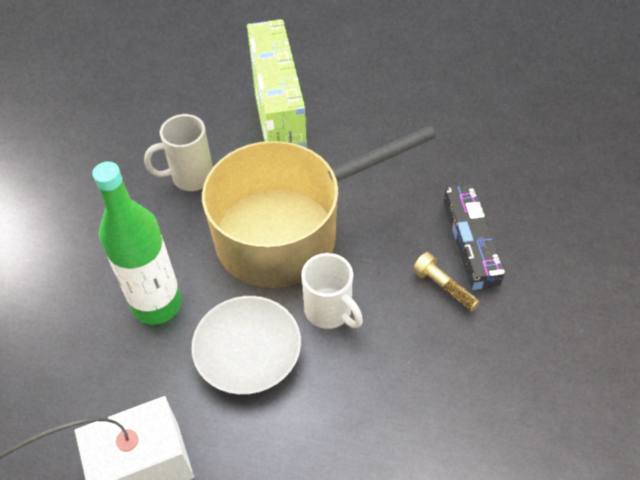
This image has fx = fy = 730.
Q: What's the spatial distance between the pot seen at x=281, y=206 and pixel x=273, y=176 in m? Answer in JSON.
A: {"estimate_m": 0.051}
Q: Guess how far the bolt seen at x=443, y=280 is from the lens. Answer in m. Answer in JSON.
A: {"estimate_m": 1.090}
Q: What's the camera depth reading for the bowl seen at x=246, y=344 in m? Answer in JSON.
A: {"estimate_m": 1.059}
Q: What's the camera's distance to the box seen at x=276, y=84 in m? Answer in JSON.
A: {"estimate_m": 1.140}
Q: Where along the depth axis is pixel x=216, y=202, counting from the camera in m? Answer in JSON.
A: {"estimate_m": 1.153}
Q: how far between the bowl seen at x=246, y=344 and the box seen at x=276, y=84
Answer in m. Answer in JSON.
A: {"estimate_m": 0.404}
